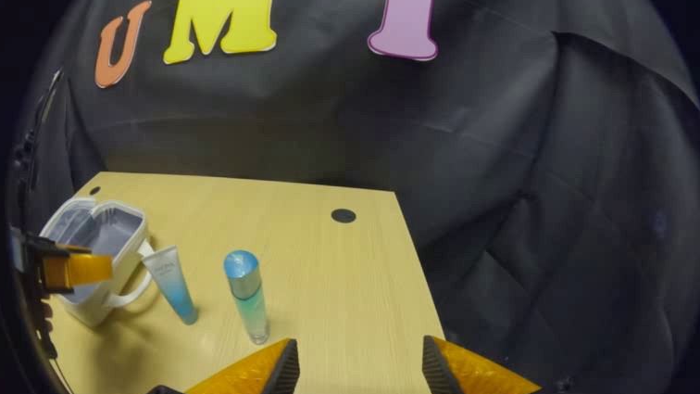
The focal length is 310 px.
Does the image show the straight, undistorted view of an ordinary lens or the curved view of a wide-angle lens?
The image shows the curved, distorted view of a wide-angle lens.

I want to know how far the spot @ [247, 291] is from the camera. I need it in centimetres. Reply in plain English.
Somewhere near 28.2 cm.

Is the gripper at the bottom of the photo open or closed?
The gripper is open, with a clear gap between its two fingers.

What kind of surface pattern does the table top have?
The table top has a light wood-grain pattern.

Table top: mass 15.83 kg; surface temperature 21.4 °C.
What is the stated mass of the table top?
The stated mass of the table top is 15.83 kg.

